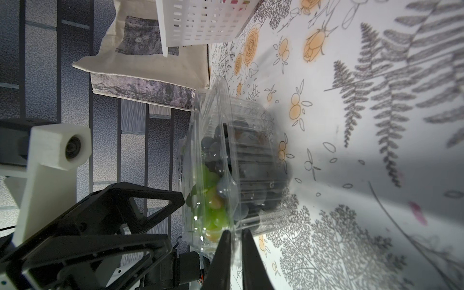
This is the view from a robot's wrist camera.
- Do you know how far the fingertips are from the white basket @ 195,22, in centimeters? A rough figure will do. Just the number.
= 22
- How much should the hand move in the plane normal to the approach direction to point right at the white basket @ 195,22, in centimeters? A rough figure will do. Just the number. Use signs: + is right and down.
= -5, -12
